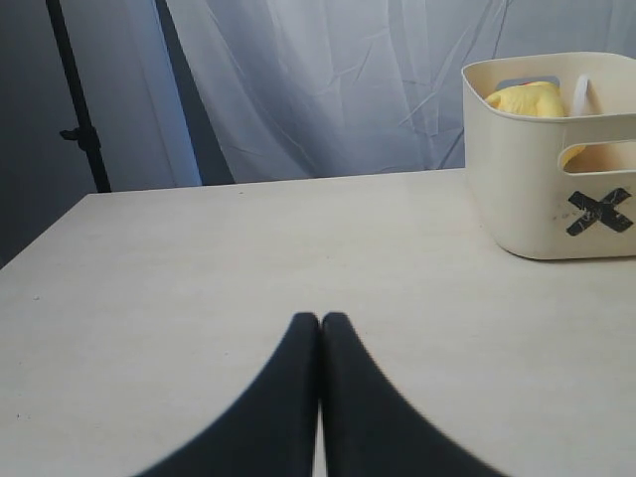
> Between the spot at (463,148) and the spot at (163,258), which is further from where the shot was taken?
the spot at (463,148)
> What distance separates the spot at (528,155) from the spot at (375,421) in millimetres?
approx. 398 mm
> Tell which is farther away: the spot at (375,421) or the spot at (528,155).
the spot at (528,155)
> What's the camera depth reading for the spot at (189,127) in millimetres?
approx. 969 mm
> the camera and the spot at (238,445) less than 100 mm apart? Yes or no?
yes
> How far away does the spot at (198,41) sit from the point where this was shot in millimetres?
approx. 852 mm
